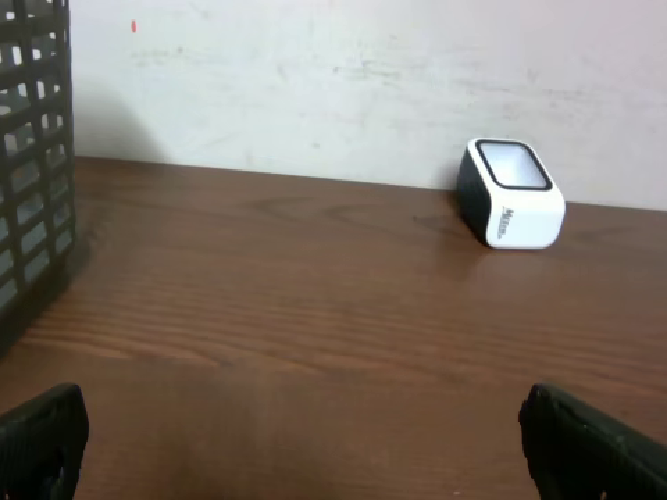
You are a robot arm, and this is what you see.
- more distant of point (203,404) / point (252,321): Point (252,321)
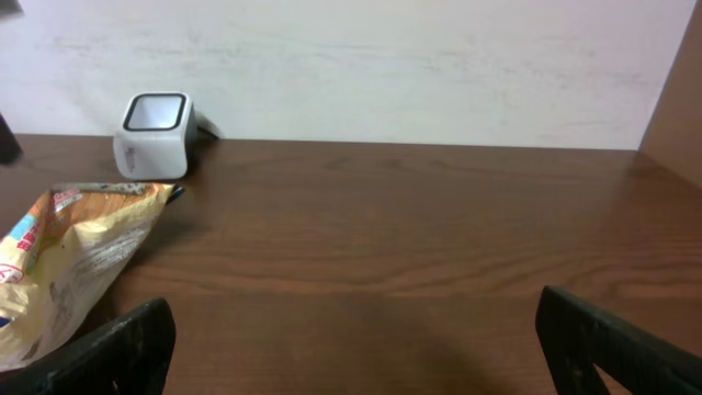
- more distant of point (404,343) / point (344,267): Point (344,267)
